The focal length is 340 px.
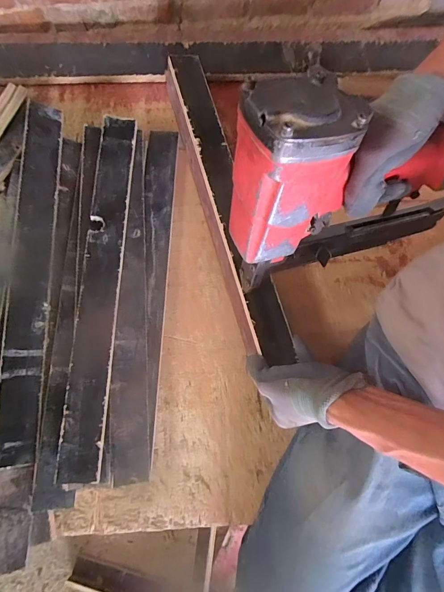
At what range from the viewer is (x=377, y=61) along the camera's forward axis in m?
0.60

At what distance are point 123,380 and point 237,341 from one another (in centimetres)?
16.3

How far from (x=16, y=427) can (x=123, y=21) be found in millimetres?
710

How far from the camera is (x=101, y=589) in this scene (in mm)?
933

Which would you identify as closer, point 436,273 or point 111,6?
point 436,273

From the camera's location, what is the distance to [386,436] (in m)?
0.29

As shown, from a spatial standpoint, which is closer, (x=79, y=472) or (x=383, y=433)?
(x=383, y=433)

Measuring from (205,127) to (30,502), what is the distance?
1.790 feet

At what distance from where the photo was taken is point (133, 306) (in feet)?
1.50

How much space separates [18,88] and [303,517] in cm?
73.5

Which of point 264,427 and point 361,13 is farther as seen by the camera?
point 361,13

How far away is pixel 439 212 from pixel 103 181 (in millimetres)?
468

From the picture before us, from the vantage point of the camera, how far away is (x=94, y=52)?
577mm

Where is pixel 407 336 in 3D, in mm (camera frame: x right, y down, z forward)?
(208, 46, 377)

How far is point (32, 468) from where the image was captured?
412 millimetres

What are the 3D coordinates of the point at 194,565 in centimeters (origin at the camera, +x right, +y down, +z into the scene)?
(-8.4, 81.2, 101.0)

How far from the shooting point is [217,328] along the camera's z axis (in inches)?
19.17

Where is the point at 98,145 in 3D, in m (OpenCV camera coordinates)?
(-0.182, -0.221, 0.493)

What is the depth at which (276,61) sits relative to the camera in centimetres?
58.7

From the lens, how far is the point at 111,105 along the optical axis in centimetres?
57.4

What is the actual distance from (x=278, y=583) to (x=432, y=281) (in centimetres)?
36.9

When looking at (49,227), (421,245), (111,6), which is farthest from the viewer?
(111,6)

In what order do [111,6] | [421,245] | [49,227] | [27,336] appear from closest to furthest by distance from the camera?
[27,336], [49,227], [421,245], [111,6]
